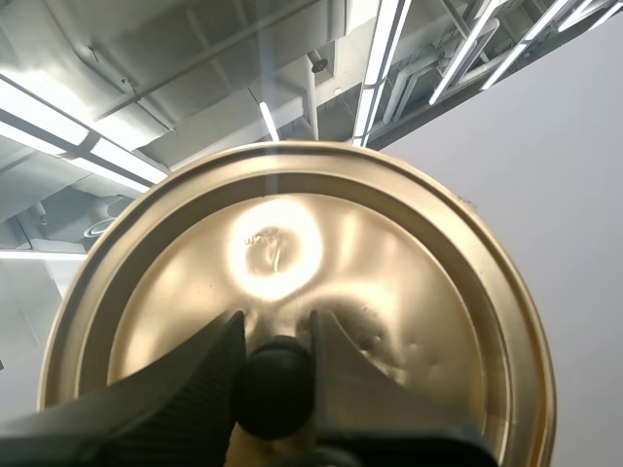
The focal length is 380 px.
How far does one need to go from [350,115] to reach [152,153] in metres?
1.903

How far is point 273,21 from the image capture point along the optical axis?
2.080 metres

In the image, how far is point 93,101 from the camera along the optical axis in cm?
209.1

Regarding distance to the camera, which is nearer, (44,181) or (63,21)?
(63,21)

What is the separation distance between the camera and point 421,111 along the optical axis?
4187mm

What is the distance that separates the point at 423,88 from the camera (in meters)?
3.850

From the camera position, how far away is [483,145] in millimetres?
539

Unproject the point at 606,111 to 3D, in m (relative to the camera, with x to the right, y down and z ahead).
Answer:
(0.395, -0.166, 0.513)

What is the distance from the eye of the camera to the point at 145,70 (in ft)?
6.681

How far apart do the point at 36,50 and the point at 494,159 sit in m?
2.077

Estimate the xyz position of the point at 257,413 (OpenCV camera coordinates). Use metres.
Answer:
(-0.019, 0.055, 0.114)

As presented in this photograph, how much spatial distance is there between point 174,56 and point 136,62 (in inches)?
7.72

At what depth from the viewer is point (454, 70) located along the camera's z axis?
3.345m

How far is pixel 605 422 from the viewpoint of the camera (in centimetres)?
40.4

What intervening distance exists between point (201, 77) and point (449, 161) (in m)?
2.072

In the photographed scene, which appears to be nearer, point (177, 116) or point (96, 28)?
point (96, 28)

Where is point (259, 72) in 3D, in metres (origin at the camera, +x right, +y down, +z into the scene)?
(-0.373, -1.014, 2.388)

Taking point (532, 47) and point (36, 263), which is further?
point (532, 47)

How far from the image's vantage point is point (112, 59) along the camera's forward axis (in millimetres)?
1904

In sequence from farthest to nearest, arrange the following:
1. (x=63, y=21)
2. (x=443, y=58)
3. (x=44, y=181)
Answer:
(x=443, y=58), (x=44, y=181), (x=63, y=21)

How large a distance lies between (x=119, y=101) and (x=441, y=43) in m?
2.659

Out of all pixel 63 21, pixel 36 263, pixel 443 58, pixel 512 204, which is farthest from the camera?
pixel 443 58

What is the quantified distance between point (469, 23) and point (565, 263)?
301.0cm
